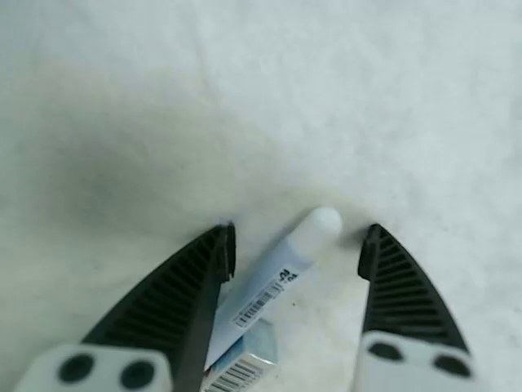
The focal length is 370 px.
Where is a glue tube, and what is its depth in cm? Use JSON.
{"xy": [281, 267], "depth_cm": 13.0}
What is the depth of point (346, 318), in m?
0.150
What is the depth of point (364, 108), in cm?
10.8
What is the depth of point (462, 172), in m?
0.116
